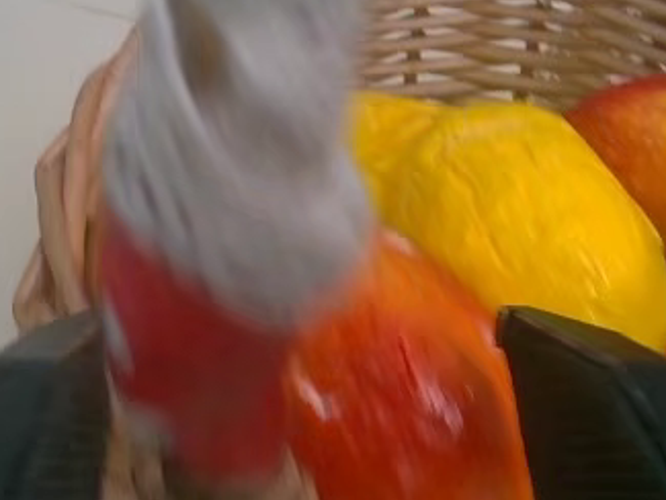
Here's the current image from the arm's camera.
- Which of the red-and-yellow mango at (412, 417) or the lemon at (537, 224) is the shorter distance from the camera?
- The red-and-yellow mango.
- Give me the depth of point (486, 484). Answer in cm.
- 10.6 centimetres.
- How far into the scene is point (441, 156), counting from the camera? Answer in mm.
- 165 millimetres.
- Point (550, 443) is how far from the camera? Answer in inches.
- 3.5 inches.
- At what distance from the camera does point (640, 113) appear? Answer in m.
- 0.197 metres.
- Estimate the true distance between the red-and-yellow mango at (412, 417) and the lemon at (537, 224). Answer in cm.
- 6.1 centimetres.
